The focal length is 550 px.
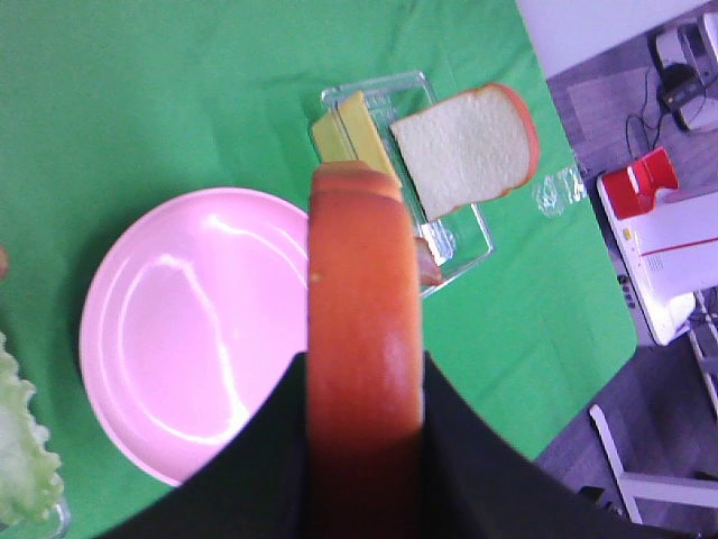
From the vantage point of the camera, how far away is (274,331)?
1.316ft

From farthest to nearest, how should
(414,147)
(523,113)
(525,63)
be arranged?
1. (525,63)
2. (414,147)
3. (523,113)

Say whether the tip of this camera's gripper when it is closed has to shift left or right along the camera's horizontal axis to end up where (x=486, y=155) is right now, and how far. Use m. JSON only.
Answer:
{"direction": "right", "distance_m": 0.117}

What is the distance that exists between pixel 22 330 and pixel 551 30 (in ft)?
2.63

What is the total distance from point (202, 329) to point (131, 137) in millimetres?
146

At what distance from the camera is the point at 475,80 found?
683 millimetres

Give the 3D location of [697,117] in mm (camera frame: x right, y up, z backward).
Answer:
(1691, 633, -2776)

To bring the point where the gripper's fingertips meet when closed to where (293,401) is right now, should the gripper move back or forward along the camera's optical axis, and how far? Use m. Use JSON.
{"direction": "back", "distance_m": 0.027}

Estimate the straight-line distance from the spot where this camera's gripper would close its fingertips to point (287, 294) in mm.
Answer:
298

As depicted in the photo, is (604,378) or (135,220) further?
(604,378)

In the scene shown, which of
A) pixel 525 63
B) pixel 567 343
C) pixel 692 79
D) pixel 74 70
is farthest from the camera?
pixel 692 79

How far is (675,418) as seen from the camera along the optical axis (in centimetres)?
227.2

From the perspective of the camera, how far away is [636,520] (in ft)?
6.24

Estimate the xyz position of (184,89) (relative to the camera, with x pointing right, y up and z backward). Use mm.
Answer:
(-134, 121, -432)

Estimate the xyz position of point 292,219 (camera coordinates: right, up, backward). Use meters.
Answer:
(-0.050, 0.020, -0.431)

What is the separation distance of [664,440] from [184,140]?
236.0cm

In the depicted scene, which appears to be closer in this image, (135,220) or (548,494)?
(548,494)

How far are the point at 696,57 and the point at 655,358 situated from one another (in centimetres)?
154.7

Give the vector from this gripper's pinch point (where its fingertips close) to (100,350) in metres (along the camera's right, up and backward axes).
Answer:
(-0.155, -0.032, -0.216)

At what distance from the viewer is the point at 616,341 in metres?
0.76

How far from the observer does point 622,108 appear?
2.50 meters

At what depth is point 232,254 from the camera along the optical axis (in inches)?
16.18

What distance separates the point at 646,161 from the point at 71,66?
205.3 centimetres

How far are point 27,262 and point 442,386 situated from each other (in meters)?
0.32

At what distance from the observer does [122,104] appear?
39.9cm

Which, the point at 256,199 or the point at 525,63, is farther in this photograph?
the point at 525,63

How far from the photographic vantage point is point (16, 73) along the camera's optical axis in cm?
36.0
